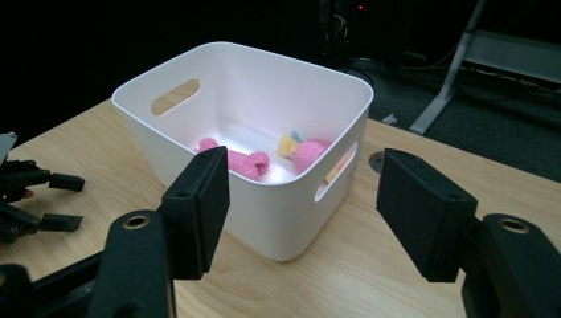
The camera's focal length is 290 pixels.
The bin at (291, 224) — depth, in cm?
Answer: 25.6
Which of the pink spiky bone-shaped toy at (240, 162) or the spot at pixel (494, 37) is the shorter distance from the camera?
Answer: pink spiky bone-shaped toy at (240, 162)
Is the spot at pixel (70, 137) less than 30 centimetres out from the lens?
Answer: no
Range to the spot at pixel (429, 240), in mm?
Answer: 77
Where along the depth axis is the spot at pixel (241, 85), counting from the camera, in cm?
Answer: 43.4
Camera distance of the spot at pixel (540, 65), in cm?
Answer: 123.6
